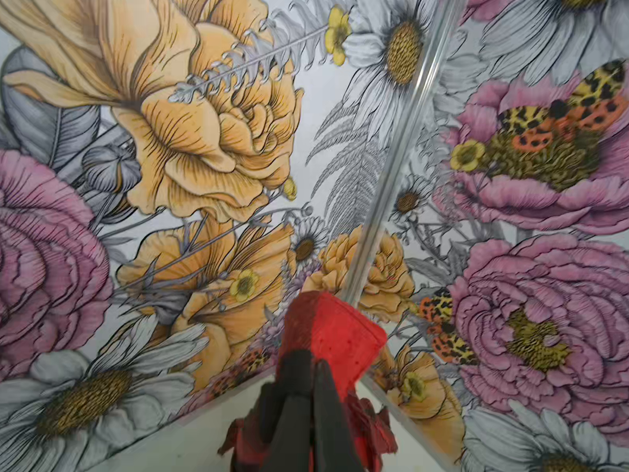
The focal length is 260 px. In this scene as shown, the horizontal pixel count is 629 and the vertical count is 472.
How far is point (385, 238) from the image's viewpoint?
68.2 cm

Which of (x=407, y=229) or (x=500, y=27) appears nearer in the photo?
(x=500, y=27)

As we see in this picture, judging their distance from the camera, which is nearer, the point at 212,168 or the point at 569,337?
the point at 212,168

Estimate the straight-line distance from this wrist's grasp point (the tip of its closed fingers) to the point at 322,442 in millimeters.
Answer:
34

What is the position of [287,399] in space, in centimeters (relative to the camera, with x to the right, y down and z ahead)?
(-0.8, 4.3, 7.6)

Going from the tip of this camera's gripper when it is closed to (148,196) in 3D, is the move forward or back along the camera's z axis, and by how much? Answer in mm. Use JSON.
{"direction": "forward", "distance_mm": 221}

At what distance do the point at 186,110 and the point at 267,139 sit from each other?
0.384 ft

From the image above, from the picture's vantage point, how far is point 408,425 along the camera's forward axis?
2.256ft

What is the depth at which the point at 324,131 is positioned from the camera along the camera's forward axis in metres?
0.457

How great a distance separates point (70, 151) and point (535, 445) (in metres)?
0.825

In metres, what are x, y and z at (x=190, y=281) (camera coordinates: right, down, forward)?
(-0.189, 0.065, 0.406)

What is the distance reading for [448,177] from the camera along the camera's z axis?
21.97 inches

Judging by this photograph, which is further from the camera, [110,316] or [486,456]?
[486,456]

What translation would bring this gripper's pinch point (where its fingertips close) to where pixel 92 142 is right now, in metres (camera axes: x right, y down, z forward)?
(-0.221, -0.136, 0.166)

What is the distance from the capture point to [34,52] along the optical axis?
0.213 meters

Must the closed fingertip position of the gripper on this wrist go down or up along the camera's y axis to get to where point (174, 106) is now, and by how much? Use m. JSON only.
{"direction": "up", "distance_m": 0.185}

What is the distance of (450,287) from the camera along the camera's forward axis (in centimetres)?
58.0

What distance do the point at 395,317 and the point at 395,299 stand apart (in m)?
0.046

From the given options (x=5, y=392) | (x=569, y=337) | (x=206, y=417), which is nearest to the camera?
(x=5, y=392)

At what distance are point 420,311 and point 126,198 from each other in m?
0.610

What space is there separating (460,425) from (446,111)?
64.0 cm

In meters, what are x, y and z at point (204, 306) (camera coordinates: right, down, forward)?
(-0.183, 0.108, 0.444)

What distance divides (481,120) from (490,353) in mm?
431

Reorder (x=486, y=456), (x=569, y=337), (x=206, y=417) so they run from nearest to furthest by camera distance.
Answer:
(x=569, y=337) < (x=206, y=417) < (x=486, y=456)

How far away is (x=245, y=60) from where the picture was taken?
323mm

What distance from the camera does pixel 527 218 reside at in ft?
1.544

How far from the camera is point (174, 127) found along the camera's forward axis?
30.4cm
